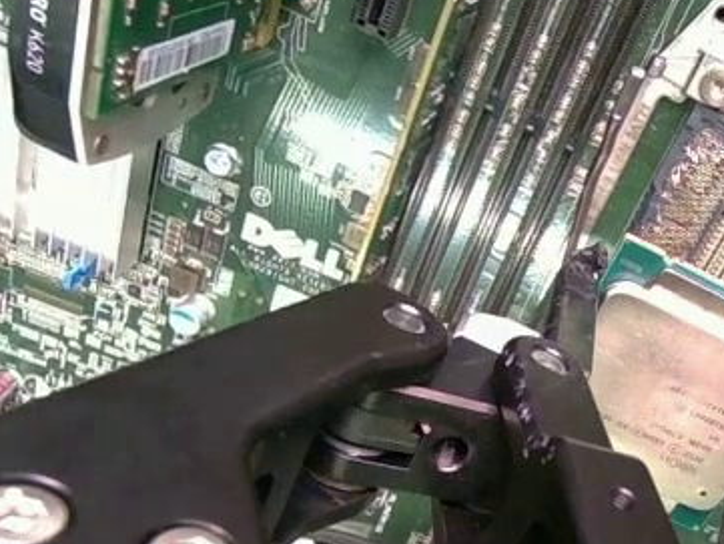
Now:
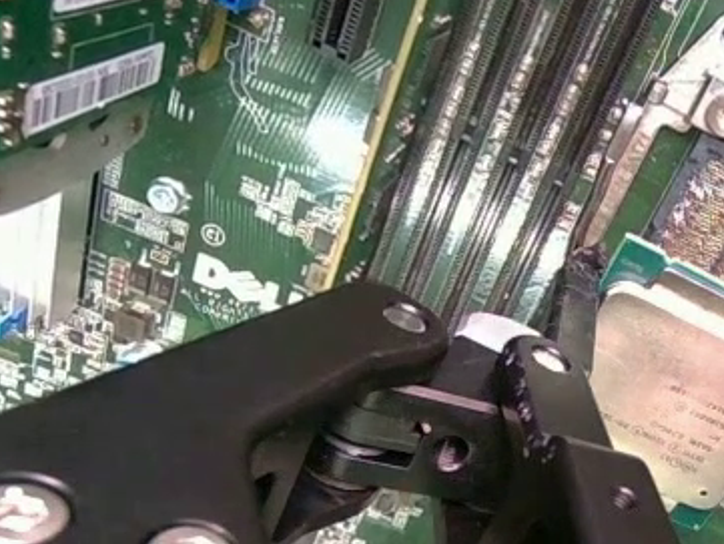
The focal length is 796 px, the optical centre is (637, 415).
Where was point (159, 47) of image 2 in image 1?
[231, 23]
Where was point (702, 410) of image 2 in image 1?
moved
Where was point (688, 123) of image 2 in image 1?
[684, 94]
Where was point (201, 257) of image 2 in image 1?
[249, 217]
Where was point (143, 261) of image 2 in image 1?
[197, 221]
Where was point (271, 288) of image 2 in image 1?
[311, 245]
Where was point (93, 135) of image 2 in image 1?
[174, 98]
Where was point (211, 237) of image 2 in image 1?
[259, 198]
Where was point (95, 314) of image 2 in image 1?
[152, 269]
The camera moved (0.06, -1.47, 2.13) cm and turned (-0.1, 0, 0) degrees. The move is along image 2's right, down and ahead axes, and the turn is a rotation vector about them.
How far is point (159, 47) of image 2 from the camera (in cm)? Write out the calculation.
Match in image 1: (231, 23)
Lens distortion: small
Corrected for the turn = (231, 23) rotated by (0.1, 0, 0) degrees = (231, 21)
Shift in x = 231 − 159 = 72 px
Pixels from centre = 231 − 637 = -406 px
Depth = (focal length × move right − pixels from centre × move ahead) / shift = (796 × 0.06 − (-406) × 2.13) / 72 = (47.76 − (-864.78)) / 72 = 912.54 / 72 = 12.7 cm
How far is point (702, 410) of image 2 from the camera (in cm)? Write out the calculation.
Match in image 1: it moved, so can't triangulate
Depth by eye ≈ 14.9 cm
